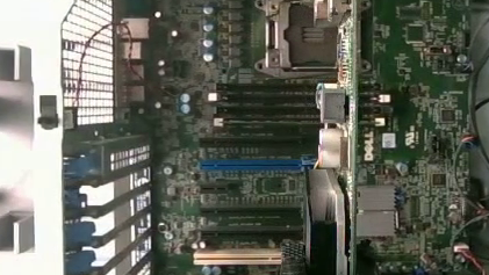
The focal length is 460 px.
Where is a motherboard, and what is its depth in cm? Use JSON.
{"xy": [232, 64], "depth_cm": 40.2}
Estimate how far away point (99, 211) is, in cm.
30.0
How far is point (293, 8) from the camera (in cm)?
40.4
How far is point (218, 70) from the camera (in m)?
0.407
